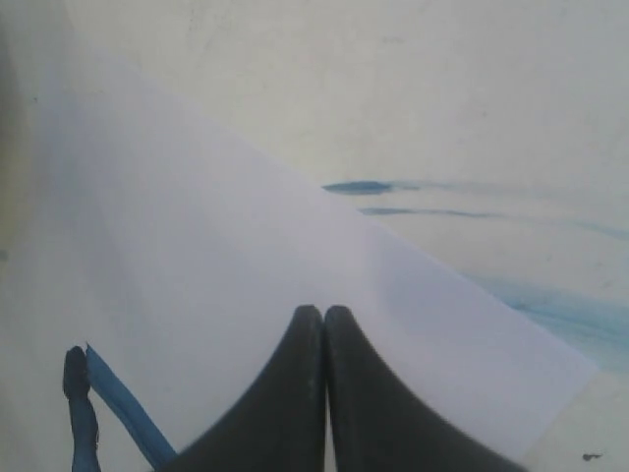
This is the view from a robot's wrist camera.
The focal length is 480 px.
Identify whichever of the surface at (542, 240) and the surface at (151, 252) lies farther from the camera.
the surface at (151, 252)

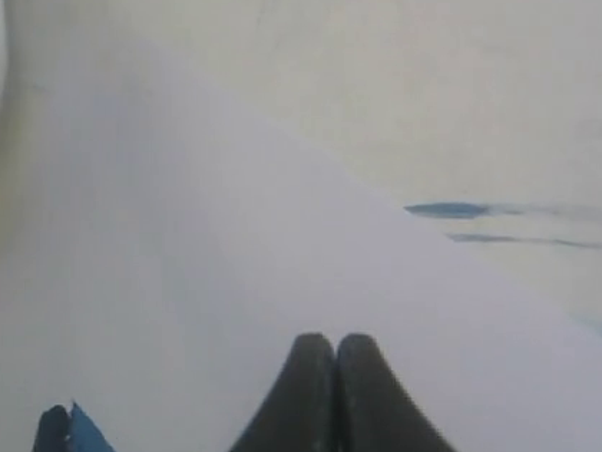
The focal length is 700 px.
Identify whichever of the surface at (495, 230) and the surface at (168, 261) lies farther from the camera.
the surface at (168, 261)

